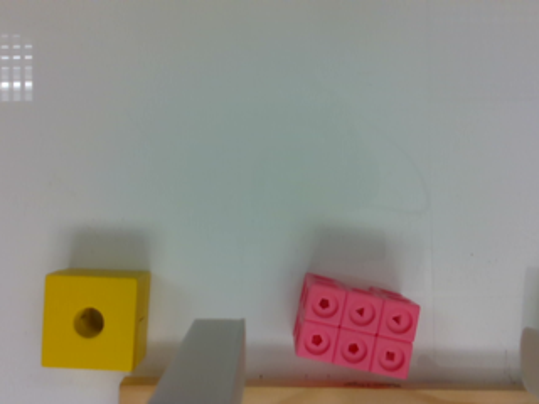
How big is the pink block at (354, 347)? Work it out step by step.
Real size ≈ 1.8 cm
Edges: (351, 366), (358, 331)
Size in the image = sqrt((358 - 351)^2 + (366 - 331)^2) = 36 px
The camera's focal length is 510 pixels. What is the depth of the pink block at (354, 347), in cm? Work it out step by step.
Depth = focal length * real size / size in the image = 510 * 1.8 / 36 = 25.5 cm
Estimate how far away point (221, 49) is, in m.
0.308
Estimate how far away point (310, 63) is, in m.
0.308
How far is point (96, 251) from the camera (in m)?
0.307
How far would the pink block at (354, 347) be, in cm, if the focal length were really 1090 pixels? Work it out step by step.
Depth = focal length * real size / size in the image = 1090 * 1.8 / 36 = 54.5 cm
